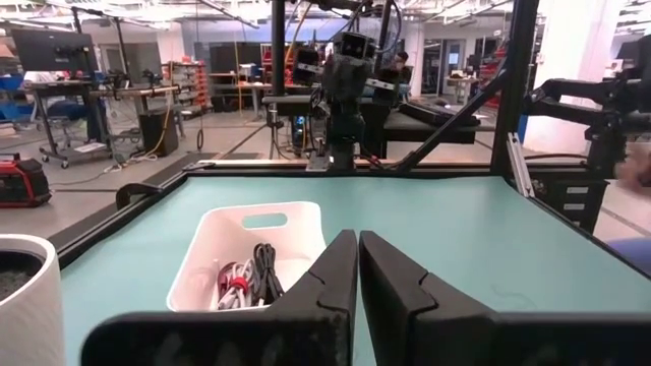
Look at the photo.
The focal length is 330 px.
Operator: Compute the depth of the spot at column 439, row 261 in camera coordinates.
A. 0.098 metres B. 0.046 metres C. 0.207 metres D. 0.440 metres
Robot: D. 0.440 metres
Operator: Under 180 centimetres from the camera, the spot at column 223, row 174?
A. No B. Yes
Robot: B. Yes
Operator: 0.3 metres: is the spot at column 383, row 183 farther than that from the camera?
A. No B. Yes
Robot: B. Yes
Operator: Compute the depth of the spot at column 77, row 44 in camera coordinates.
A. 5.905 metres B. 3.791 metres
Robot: B. 3.791 metres
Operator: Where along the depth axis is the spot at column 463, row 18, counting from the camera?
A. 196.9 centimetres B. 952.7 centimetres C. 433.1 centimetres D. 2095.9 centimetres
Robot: C. 433.1 centimetres
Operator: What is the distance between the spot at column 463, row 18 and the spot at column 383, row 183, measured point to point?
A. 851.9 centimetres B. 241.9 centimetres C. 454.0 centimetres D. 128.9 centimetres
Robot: C. 454.0 centimetres
